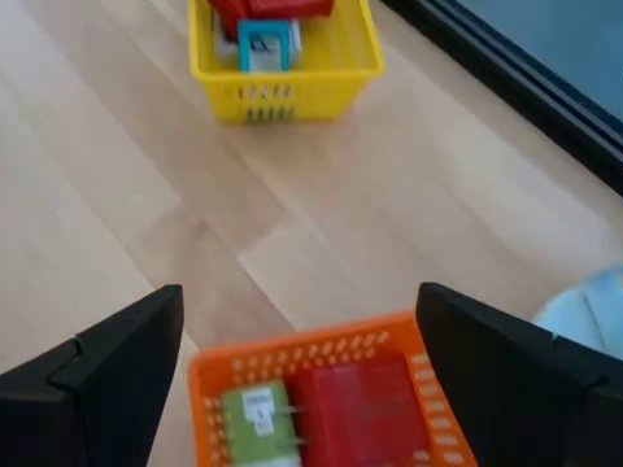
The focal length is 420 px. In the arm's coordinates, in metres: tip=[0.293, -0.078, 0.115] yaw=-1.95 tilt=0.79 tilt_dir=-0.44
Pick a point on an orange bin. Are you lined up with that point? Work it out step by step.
Orange bin: pixel (231, 367)
Where the gripper would land if it went straight down: (281, 348)
Gap right in the picture: about -0.021 m
Gap up in the picture: about -0.006 m
Picture right, in the arm's axes = (cos(yaw), sin(yaw)) = (cos(-1.95), sin(-1.95)) = (-0.370, -0.929)
Picture up, in the arm's axes = (-sin(yaw), cos(yaw)) = (0.929, -0.370)
Move = gap right * picture right + gap up * picture up = -0.021 * (-0.370, -0.929) + (-0.006) * (0.929, -0.370) = (0.002, 0.022) m
New position = tip + move = (0.293, -0.078) + (0.002, 0.022) = (0.295, -0.056) m
Length of the move = sqrt(0.002^2 + 0.022^2) = 0.022 m
Lined up (within 0.02 m)? 0.022 >= 0.02, so no
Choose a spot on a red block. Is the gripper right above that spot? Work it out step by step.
Red block: pixel (361, 427)
Where the gripper would land if it went straight down: (281, 348)
Gap right in the picture: about 0.037 m
Gap up in the picture: about -0.030 m
Picture right, in the arm's axes = (cos(yaw), sin(yaw)) = (cos(-1.95), sin(-1.95)) = (-0.370, -0.929)
Picture up, in the arm's axes = (-sin(yaw), cos(yaw)) = (0.929, -0.370)
Move = gap right * picture right + gap up * picture up = 0.037 * (-0.370, -0.929) + (-0.030) * (0.929, -0.370) = (-0.042, -0.023) m
New position = tip + move = (0.293, -0.078) + (-0.042, -0.023) = (0.251, -0.101) m
Length of the move = sqrt((-0.042)^2 + (-0.023)^2) = 0.048 m
Lined up (within 0.02 m)? 0.048 >= 0.02, so no
